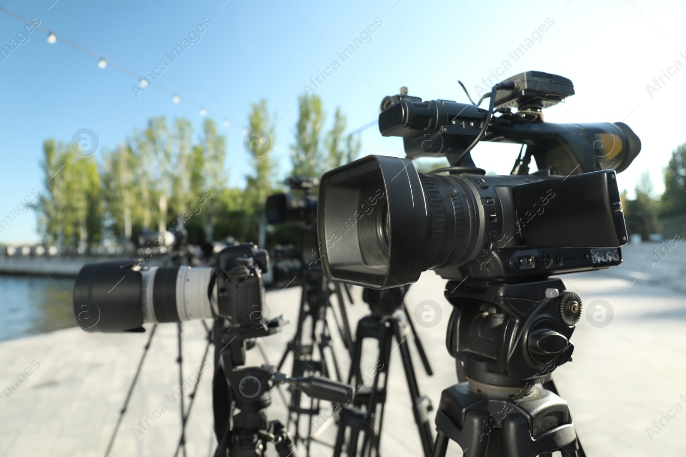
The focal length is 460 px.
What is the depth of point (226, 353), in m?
0.65
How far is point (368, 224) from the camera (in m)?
0.45
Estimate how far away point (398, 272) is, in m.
0.37
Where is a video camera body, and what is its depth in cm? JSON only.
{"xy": [476, 200], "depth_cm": 43.6}
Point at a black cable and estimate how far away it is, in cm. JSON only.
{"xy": [487, 117], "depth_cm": 47.4}
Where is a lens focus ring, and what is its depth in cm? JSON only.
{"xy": [435, 220], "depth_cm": 40.4}
